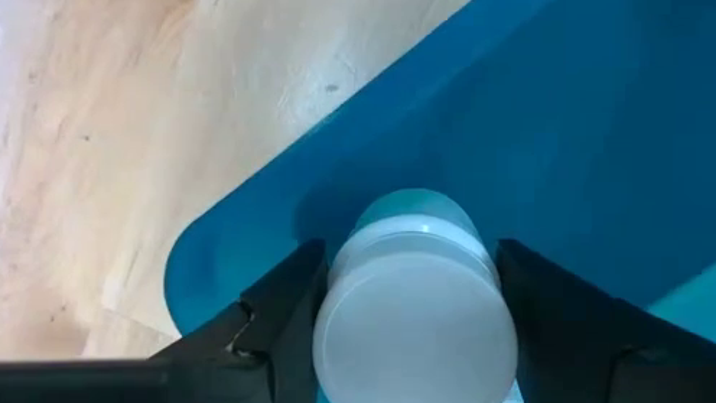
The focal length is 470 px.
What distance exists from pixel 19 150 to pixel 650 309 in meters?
0.231

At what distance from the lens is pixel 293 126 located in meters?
0.161

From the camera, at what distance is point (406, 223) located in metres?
0.089

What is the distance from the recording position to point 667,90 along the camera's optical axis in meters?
0.147

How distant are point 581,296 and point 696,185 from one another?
10.9cm

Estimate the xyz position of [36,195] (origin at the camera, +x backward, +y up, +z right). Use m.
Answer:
(-0.175, 0.002, -0.117)

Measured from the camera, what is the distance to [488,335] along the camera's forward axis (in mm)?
78

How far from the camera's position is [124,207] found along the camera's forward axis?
0.565 feet

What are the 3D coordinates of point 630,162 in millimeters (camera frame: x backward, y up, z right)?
(-152, 13, 91)

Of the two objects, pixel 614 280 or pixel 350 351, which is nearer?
pixel 350 351

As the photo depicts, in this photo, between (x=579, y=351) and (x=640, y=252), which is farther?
(x=640, y=252)

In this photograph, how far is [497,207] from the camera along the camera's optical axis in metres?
0.159

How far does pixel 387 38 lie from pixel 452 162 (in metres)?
0.046

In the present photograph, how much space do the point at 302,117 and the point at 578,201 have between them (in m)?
0.098

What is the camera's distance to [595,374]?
0.066 m

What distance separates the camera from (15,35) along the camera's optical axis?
16.5cm

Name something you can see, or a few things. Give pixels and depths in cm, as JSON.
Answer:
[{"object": "pill bottle", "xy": [415, 318], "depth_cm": 7.9}, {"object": "open basket", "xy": [667, 145], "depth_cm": 15.0}]

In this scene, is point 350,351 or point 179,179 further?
point 179,179
